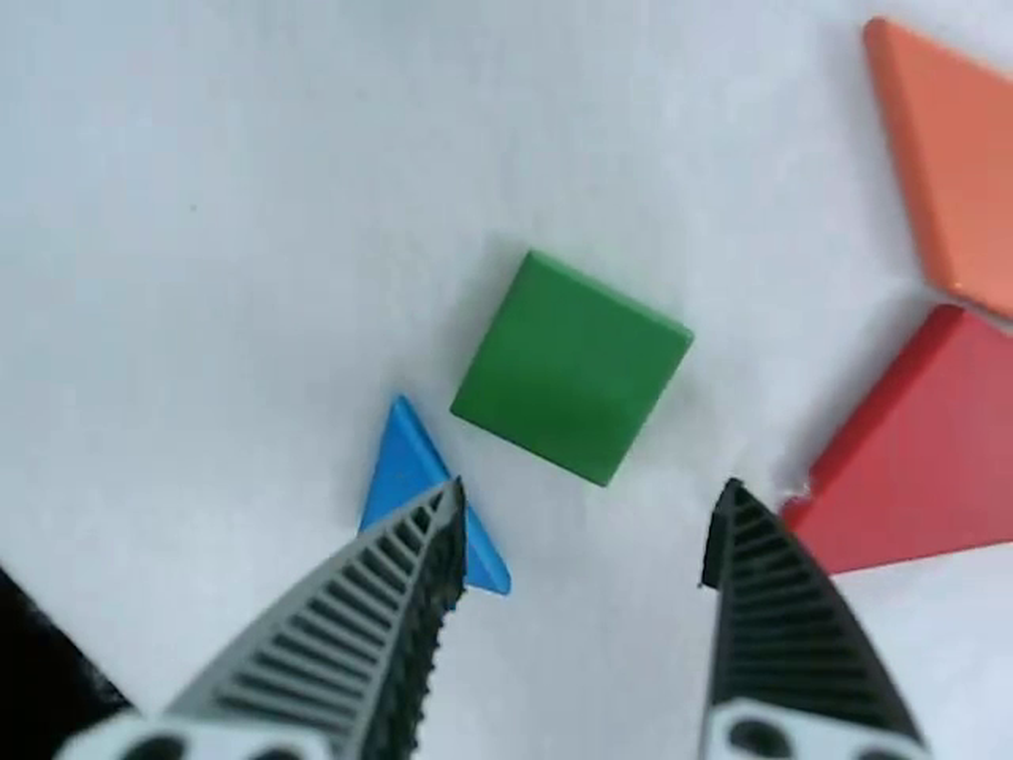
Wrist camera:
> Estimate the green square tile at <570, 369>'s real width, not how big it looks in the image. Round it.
Approximately 0.04 meters.
